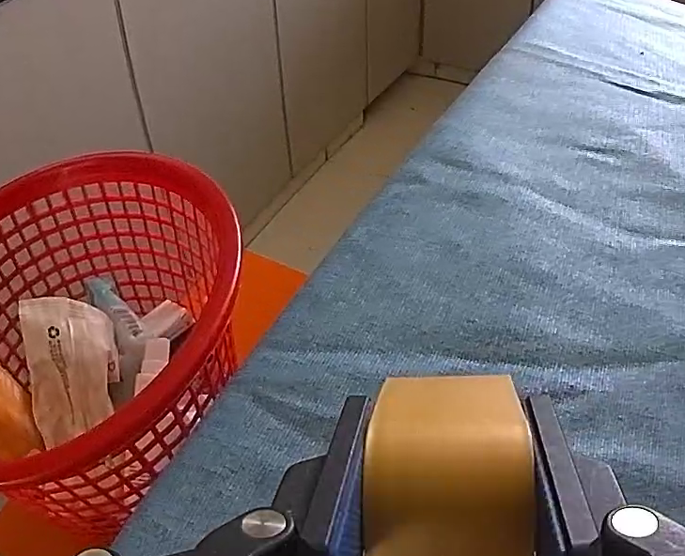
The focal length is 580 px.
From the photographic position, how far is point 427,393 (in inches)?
4.61

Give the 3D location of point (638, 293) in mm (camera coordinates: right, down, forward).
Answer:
(129, 7, 230)

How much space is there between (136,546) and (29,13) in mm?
714

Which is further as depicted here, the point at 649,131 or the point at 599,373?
the point at 649,131

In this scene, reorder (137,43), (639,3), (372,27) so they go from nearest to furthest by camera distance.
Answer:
(639,3) → (137,43) → (372,27)

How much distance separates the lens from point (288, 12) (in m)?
1.128

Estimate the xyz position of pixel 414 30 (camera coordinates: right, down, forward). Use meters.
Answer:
(0.210, -0.792, 1.722)

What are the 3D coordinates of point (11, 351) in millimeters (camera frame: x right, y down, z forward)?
(-220, 48, 333)

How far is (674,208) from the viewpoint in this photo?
0.270 m

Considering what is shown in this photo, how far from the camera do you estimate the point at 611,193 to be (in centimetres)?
28.0

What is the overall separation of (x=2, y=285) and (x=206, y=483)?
0.749ft

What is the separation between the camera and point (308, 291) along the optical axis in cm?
24.1

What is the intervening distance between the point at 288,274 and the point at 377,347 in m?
0.295

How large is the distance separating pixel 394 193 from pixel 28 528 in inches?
13.37

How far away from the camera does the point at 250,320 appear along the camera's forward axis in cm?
47.3

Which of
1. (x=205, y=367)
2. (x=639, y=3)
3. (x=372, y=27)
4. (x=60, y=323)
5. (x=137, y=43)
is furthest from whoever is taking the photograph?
(x=372, y=27)

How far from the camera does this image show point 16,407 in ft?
0.967

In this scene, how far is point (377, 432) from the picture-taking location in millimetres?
105

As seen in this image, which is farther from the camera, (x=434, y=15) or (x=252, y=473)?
(x=434, y=15)

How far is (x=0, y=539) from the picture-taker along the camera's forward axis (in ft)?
1.100

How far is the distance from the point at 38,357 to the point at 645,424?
11.15 inches

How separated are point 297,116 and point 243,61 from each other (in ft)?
0.891

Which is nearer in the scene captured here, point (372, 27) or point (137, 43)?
point (137, 43)
